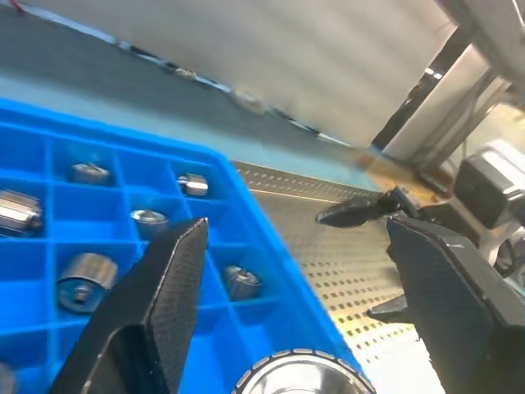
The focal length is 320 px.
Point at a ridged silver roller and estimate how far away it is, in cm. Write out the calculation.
Position in the image: (84, 282)
Edge pixels: (66, 308), (104, 256)
Size in pixels = √((104 - 66)² + (308 - 256)²) = 64 px
True size ≈ 3.6 cm
Distance = focal length · true size / size in pixels = 320 · 3.6 / 64 = 18.0 cm
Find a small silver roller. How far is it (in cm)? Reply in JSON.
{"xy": [152, 222], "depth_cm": 25.4}
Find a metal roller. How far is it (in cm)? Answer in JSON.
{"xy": [84, 172], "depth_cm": 26.2}
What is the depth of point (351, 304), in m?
0.370
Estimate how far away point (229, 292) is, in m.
0.255
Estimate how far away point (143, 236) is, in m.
0.252
